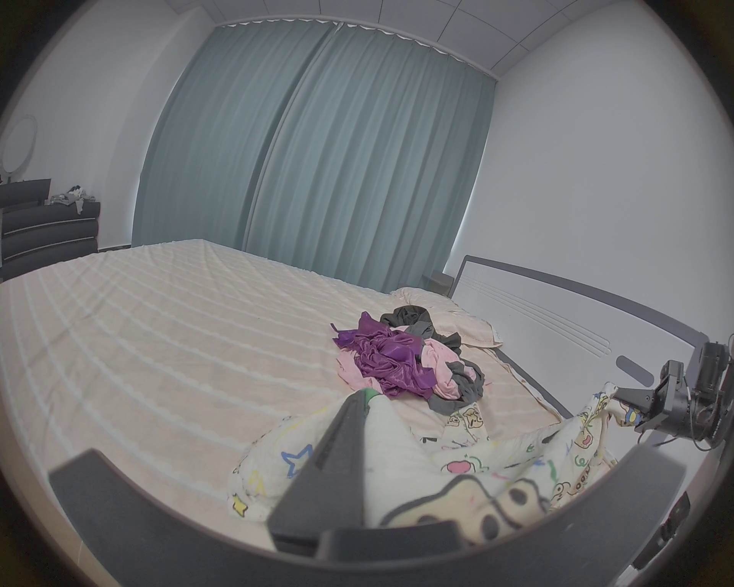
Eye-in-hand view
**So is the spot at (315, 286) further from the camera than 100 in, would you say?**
Nope.

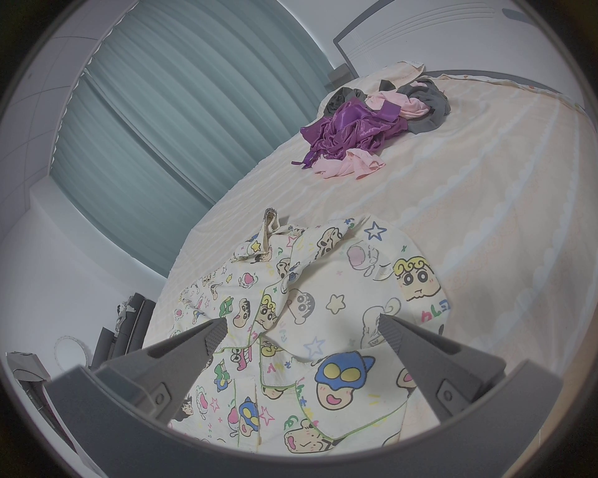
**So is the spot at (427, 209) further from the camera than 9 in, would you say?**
Nope.

